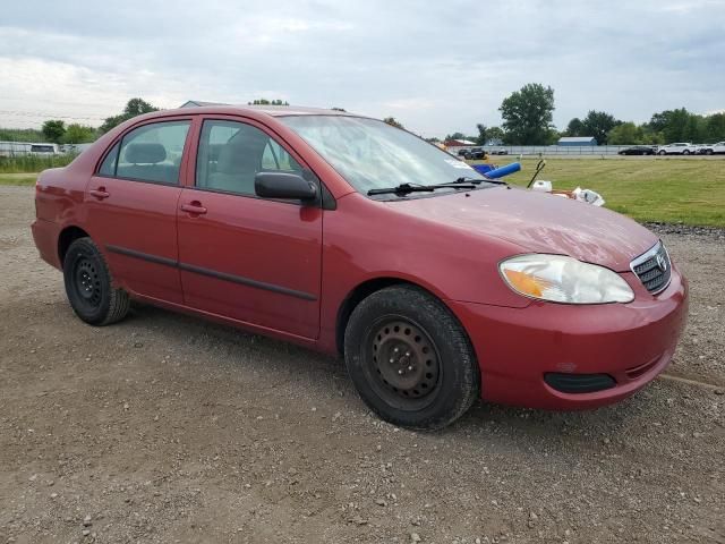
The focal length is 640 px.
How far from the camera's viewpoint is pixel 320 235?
334cm

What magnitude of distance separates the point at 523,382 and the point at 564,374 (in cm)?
18

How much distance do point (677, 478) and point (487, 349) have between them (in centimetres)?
97

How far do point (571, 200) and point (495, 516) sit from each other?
2.10 m

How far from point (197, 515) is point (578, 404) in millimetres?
1675

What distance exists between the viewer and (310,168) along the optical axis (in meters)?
3.47

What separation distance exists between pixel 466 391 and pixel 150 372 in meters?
2.08

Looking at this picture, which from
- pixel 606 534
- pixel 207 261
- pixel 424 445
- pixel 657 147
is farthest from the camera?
pixel 657 147

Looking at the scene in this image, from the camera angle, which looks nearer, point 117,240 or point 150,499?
point 150,499

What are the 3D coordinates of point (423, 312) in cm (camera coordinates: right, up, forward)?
(28, -19, 298)

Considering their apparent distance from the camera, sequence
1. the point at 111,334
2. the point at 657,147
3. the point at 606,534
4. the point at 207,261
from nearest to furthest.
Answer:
the point at 606,534 → the point at 207,261 → the point at 111,334 → the point at 657,147

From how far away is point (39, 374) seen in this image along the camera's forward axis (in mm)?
4000

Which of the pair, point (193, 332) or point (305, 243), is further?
point (193, 332)

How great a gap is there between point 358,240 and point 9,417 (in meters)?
2.09

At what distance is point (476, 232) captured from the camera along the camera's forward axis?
9.73 feet

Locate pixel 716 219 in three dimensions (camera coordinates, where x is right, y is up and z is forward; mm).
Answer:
(5560, 827, 10078)

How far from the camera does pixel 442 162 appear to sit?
4262mm

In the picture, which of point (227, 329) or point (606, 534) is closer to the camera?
point (606, 534)

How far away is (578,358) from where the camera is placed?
273 centimetres

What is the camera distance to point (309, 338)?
3.55 metres

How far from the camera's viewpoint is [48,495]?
269 cm

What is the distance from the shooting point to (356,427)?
325cm

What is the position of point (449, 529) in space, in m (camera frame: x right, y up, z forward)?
(0.33, -0.99, 2.45)
